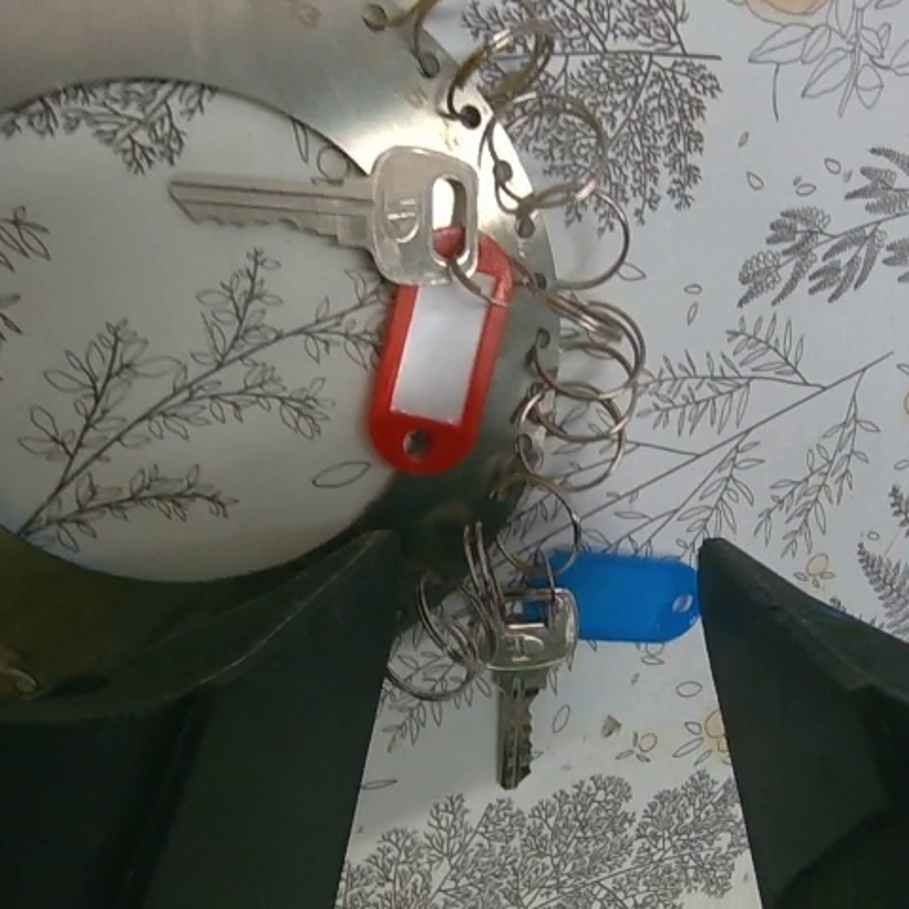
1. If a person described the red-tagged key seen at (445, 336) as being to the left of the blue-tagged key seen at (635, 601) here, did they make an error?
no
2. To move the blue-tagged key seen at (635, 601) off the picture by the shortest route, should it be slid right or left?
right
